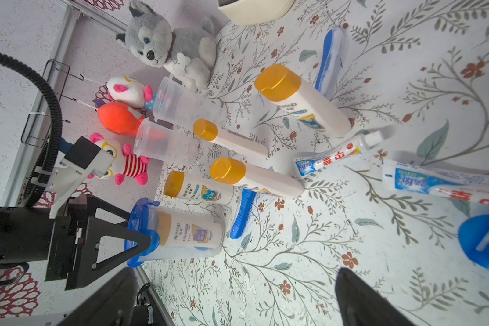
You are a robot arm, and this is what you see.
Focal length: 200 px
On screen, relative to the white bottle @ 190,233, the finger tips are lower.
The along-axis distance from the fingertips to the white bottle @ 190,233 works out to 18.3 centimetres.
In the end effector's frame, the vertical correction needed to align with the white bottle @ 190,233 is 15.0 centimetres down.
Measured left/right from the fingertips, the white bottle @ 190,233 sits 7.6 centimetres to the left.
